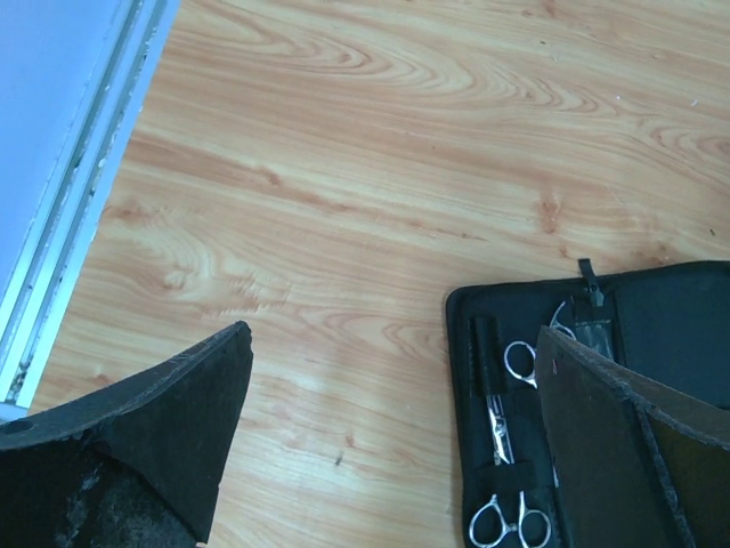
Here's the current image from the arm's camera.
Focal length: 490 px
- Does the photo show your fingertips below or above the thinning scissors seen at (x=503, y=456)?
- Above
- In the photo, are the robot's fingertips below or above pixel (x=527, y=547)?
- Above
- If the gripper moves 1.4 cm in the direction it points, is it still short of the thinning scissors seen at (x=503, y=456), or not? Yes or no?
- Yes
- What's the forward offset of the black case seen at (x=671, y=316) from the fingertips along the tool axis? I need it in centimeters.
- Roughly 11.5 cm
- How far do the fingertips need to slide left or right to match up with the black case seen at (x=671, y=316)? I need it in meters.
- Right 0.193 m
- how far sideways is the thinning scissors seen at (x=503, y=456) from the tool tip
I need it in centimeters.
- Right 7.3 cm
